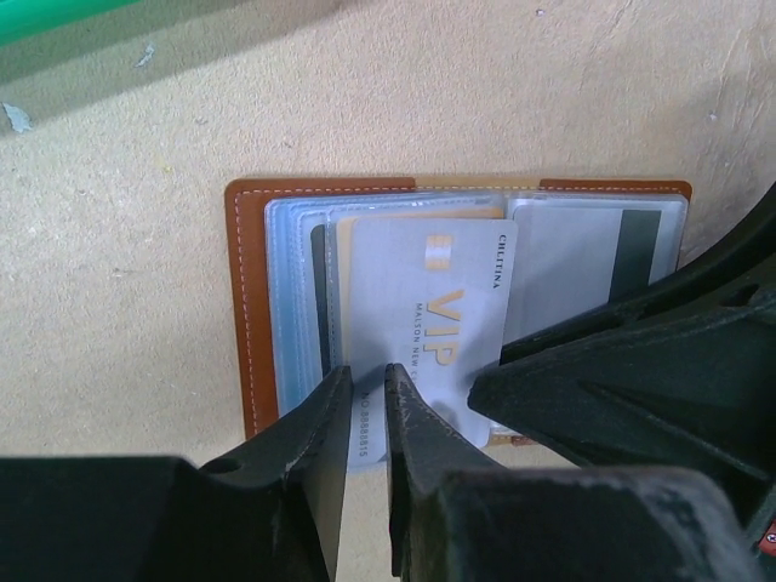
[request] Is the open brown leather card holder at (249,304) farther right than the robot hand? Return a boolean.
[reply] false
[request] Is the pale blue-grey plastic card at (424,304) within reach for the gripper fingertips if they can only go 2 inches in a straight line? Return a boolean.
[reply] true
